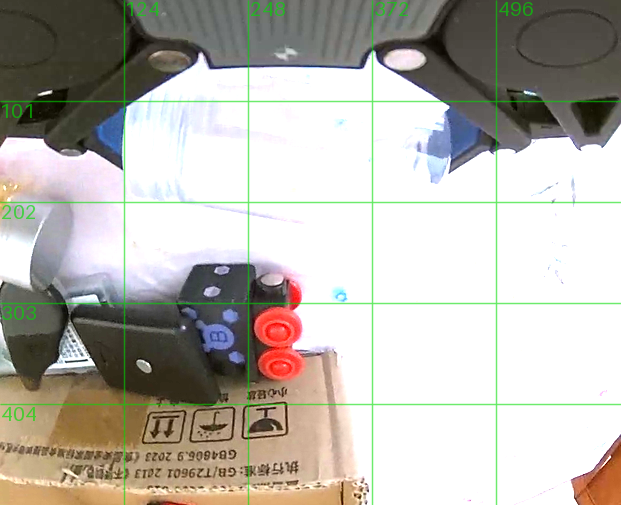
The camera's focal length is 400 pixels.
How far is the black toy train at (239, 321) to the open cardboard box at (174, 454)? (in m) 0.066 m
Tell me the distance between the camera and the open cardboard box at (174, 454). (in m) 0.148 m
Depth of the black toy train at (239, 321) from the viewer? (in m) 0.154 m
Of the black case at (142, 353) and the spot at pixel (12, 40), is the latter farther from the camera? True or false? False
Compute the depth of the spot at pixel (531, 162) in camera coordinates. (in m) 0.152 m
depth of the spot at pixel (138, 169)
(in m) 0.110 m
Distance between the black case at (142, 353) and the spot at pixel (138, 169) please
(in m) 0.084 m
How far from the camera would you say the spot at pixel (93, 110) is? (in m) 0.072 m
